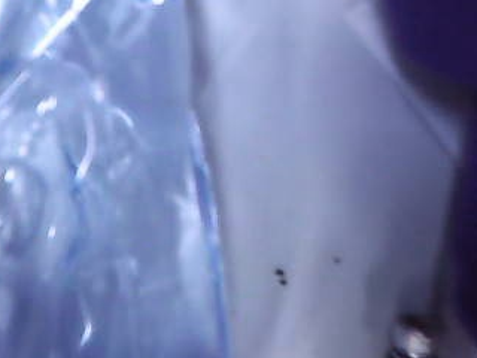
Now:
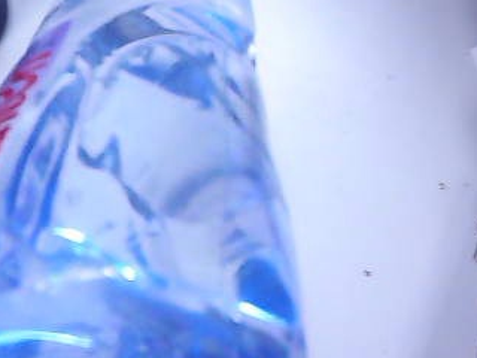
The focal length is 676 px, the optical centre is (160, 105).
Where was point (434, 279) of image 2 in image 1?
out of view
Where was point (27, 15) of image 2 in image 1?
out of view
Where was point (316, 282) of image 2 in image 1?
out of view
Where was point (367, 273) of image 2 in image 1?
out of view
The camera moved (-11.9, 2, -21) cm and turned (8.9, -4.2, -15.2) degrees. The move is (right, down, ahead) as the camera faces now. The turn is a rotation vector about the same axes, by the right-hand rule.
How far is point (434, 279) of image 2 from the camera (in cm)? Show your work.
Match in image 1: out of view, so can't triangulate
Estimated depth ~ 33.1 cm
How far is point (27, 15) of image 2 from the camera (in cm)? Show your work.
Match in image 1: out of view, so can't triangulate
Estimated depth ~ 38.6 cm
